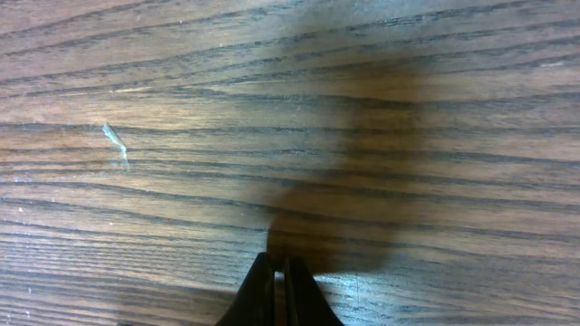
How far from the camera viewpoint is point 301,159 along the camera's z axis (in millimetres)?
88

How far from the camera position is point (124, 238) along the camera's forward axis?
11.0cm

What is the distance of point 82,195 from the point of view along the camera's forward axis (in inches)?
4.25

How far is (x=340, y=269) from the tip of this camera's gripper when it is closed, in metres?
0.017

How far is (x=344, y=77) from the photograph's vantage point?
0.079m

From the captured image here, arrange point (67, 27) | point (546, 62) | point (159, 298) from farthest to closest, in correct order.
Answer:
point (159, 298) → point (67, 27) → point (546, 62)

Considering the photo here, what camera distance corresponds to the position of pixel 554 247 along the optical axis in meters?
0.081

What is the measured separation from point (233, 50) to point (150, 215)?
64mm

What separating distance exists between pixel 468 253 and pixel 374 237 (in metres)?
0.027

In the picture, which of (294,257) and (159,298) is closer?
(294,257)

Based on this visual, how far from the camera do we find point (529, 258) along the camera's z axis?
83 mm

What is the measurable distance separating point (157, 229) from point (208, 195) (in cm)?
2.6

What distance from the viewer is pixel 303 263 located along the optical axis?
3.36 inches

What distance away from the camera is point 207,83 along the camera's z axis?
0.284 ft

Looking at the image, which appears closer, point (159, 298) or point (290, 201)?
point (290, 201)

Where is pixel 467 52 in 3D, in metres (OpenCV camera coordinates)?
(0.044, -0.027, 0.072)

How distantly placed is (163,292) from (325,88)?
98 mm

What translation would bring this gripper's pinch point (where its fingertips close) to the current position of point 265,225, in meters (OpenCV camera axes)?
(-0.007, -0.014, 0.002)

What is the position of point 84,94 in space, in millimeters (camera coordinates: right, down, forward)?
(-67, -22, 96)

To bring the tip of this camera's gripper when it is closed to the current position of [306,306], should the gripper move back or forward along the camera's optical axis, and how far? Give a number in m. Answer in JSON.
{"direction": "back", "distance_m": 0.031}

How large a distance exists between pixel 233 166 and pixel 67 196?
69 mm

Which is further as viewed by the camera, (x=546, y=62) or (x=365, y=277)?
(x=365, y=277)

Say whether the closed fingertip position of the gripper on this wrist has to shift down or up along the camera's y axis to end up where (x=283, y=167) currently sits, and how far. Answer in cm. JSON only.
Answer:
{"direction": "up", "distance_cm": 3.3}

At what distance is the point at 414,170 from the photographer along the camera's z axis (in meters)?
0.082

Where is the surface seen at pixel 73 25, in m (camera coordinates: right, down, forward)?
(-0.066, -0.042, 0.090)

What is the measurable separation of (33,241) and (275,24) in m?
0.129

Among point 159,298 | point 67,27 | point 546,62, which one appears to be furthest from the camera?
point 159,298
